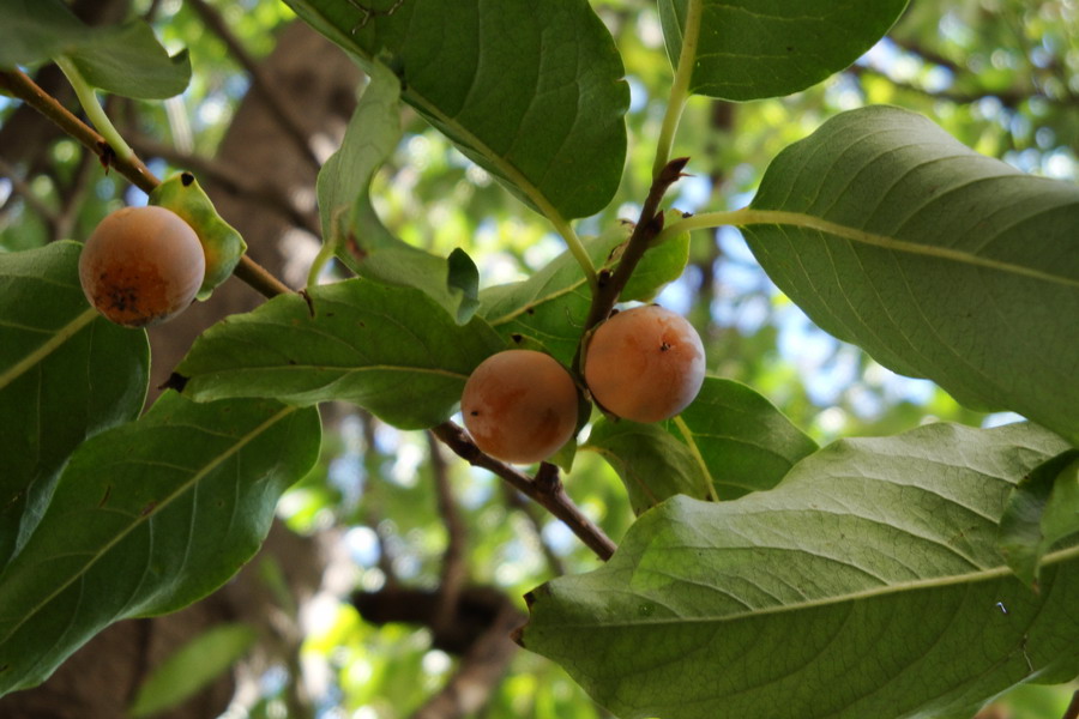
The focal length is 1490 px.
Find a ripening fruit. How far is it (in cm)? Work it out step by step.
Location: (142, 266)
Opposite edges: (83, 291), (198, 240)
Size in pixels = √((198 − 83)² + (291 − 240)²) = 126 px
Actual size ≈ 2.4 cm
Depth = focal length × actual size / size in pixels = 1490 × 2.4 / 126 = 28.4 cm
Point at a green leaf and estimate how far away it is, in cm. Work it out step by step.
Location: (344, 354)
Opposite edges: (188, 354), (500, 349)
Size in pixels = √((500 − 188)² + (354 − 349)²) = 312 px
Actual size ≈ 6.5 cm
Depth = focal length × actual size / size in pixels = 1490 × 6.5 / 312 = 31.0 cm
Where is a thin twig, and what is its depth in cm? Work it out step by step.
Location: (633, 248)
Opposite edges: (573, 366), (681, 157)
Size in pixels = √((681 − 573)² + (366 − 157)²) = 235 px
Actual size ≈ 4.9 cm
Depth = focal length × actual size / size in pixels = 1490 × 4.9 / 235 = 31.1 cm
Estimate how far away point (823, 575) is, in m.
0.310
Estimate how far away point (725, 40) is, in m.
0.309
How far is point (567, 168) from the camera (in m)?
0.312
